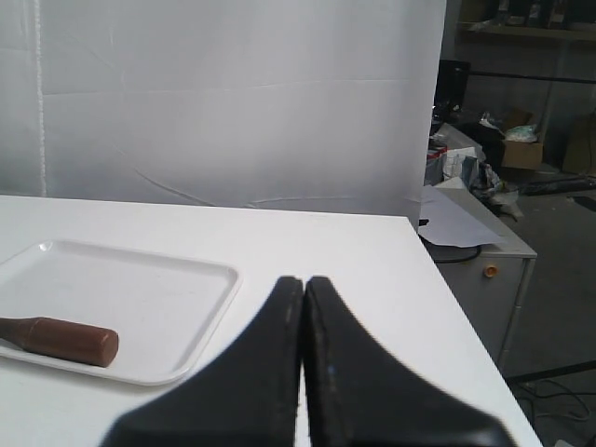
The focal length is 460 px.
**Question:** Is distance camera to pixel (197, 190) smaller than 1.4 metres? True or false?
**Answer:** True

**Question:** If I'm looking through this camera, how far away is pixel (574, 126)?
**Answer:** 3.7 metres

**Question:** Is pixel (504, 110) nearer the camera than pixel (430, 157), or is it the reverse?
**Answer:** Pixel (430, 157)

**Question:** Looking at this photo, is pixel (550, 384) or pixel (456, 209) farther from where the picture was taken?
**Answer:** Pixel (550, 384)

